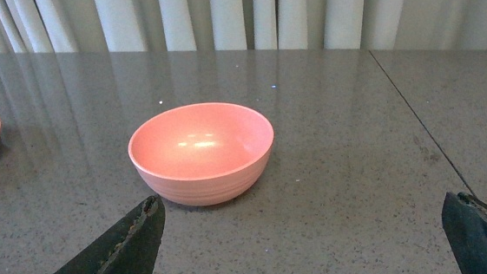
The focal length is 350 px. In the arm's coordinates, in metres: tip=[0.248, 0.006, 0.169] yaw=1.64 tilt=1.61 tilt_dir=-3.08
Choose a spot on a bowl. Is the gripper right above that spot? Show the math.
Bowl: at (202, 151)
Spot straight below the gripper: below the picture
Offset right in the picture ~ -0.085 m
Offset up in the picture ~ 0.264 m
Picture right, in the arm's axes = (cos(yaw), sin(yaw)) = (cos(1.64), sin(1.64)) = (-0.069, 0.998)
Picture up, in the arm's axes = (-sin(yaw), cos(yaw)) = (-0.998, -0.069)
Move = offset right * picture right + offset up * picture up = -0.085 * (-0.069, 0.998) + 0.264 * (-0.998, -0.069) = (-0.258, -0.103) m
New position = tip + move = (0.248, 0.006) + (-0.258, -0.103) = (-0.010, -0.097) m
Distance to move = sqrt((-0.258)**2 + (-0.103)**2) = 0.278 m
Lined up (within 0.02 m)? 0.278 >= 0.02, so no
